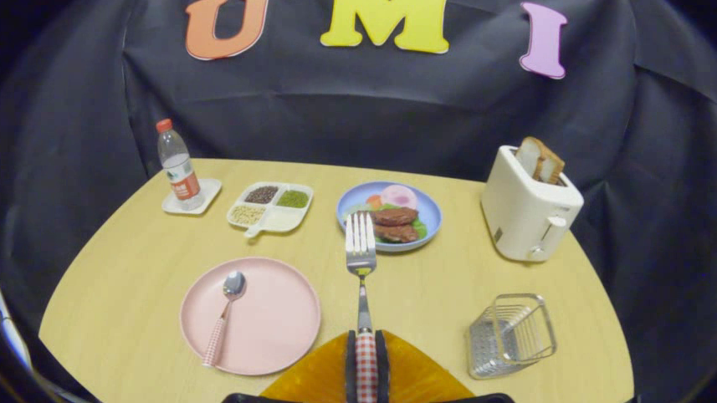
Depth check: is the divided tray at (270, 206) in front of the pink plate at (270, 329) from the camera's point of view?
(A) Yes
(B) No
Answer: (B)
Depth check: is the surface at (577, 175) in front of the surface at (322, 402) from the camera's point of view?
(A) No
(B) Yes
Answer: (A)
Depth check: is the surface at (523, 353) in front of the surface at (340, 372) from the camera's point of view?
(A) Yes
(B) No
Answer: (B)
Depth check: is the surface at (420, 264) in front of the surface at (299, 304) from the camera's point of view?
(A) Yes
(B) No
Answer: (B)
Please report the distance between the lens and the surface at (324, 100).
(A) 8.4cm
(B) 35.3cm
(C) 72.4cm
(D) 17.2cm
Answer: (C)
